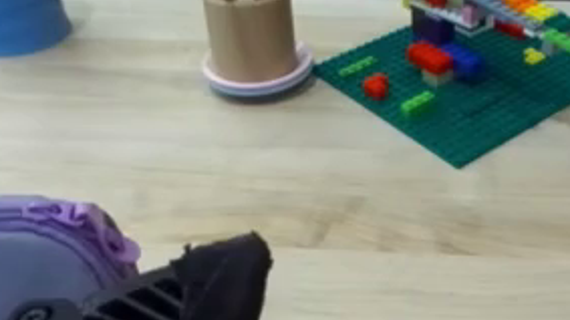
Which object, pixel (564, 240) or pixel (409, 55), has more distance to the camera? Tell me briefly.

I'd go with pixel (409, 55).

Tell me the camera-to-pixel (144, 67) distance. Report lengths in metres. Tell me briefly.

0.589 m.

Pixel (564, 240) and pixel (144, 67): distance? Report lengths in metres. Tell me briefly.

Estimated: 0.345 m.

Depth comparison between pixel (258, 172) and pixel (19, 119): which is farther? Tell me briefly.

My answer is pixel (19, 119).

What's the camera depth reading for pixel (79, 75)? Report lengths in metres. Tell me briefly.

That's 0.590 m.

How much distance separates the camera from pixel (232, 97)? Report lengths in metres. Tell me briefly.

Approximately 0.541 m.

